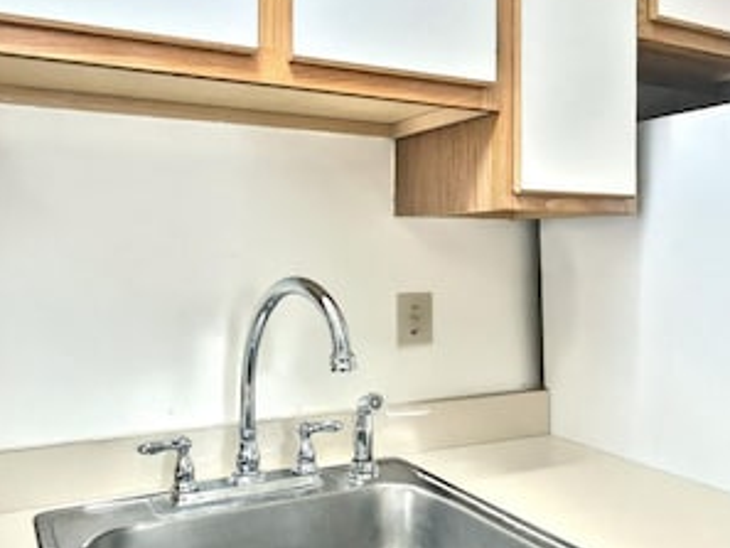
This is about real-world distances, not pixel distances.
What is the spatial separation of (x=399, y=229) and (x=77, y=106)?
67cm

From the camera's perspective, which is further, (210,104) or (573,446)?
(573,446)

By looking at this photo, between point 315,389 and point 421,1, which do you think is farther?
point 315,389

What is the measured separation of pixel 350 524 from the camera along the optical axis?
1250mm

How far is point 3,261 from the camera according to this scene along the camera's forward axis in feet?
3.55

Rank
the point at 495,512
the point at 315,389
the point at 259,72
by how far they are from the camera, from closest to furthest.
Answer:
the point at 259,72
the point at 495,512
the point at 315,389

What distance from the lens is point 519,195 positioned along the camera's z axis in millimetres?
1177

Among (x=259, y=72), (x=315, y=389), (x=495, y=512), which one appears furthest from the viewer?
(x=315, y=389)

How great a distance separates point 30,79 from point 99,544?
709 mm

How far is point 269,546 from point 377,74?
0.79 m

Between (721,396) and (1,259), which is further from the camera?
(721,396)

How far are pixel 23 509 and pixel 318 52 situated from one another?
0.86 metres

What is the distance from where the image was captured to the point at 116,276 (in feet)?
3.85

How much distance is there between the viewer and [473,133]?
123 cm

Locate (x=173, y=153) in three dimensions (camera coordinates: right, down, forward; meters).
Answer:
(-0.35, -0.22, 1.21)

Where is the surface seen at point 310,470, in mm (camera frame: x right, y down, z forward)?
(-102, 351, 1252)

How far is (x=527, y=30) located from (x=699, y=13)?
0.46 metres

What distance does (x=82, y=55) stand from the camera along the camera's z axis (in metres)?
0.85

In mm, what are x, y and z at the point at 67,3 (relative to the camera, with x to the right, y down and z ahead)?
(-370, -335, 823)

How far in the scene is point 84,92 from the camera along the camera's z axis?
3.64ft

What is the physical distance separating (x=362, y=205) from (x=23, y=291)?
66 centimetres

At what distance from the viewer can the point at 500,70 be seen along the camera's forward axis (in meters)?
1.16

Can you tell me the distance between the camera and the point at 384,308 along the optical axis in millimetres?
1442
